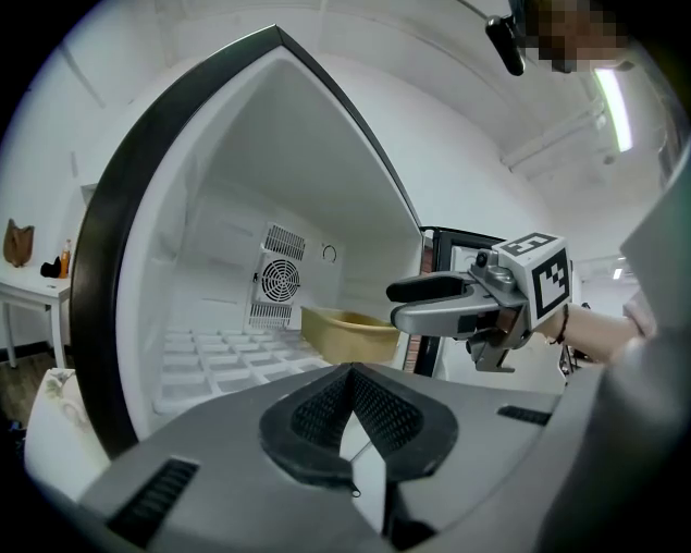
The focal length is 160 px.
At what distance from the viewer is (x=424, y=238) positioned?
333mm

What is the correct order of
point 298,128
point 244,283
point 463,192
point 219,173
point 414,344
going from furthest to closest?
point 463,192, point 414,344, point 244,283, point 219,173, point 298,128

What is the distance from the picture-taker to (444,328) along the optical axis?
0.128m

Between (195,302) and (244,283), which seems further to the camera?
(244,283)

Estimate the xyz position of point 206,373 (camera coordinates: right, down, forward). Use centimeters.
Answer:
(-9.9, 6.9, 8.5)

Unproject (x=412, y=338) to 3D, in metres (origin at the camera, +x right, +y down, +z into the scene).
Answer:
(0.139, 0.127, 0.312)

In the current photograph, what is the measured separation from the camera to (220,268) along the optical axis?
0.711 feet

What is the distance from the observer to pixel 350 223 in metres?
0.329

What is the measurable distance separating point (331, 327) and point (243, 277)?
182 millimetres

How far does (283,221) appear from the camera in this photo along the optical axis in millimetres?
300

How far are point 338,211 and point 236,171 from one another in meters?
0.181

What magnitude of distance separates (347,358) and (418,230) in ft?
0.907

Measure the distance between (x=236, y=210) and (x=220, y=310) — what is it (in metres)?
0.162

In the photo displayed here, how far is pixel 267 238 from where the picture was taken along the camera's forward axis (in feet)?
0.911

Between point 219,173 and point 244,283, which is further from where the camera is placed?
point 244,283

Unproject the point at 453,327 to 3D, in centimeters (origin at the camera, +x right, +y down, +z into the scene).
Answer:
(9.5, 4.5, 12.5)

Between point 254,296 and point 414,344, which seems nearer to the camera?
point 254,296

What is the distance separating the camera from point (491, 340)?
127mm

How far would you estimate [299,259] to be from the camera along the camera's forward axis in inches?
13.36

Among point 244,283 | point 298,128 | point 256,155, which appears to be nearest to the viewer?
point 298,128

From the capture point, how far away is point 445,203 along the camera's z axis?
2.568ft

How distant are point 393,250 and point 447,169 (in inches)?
37.34

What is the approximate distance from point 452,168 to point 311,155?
1141mm
